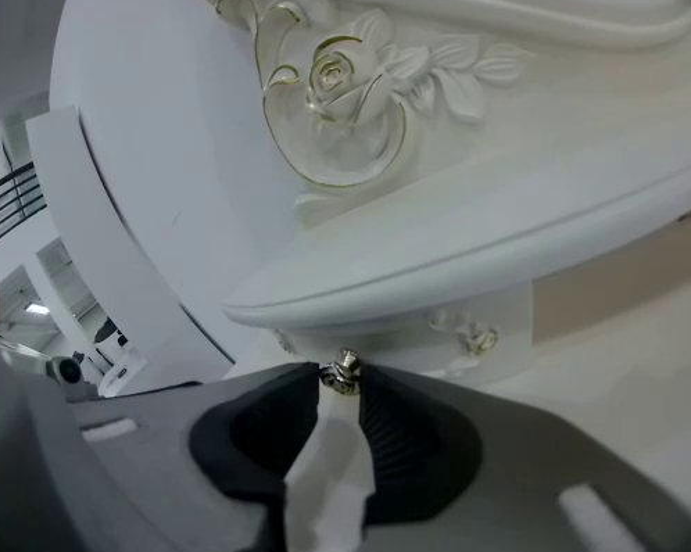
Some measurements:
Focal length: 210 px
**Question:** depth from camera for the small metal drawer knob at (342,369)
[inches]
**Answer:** 4.2 inches

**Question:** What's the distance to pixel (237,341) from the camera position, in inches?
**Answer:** 26.2 inches

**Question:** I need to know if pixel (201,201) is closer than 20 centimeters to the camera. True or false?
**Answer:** false

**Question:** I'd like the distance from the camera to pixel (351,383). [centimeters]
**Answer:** 10.5 centimeters

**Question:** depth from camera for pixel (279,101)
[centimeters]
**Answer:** 14.6 centimeters

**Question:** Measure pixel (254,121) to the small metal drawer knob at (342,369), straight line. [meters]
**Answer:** 0.277 meters

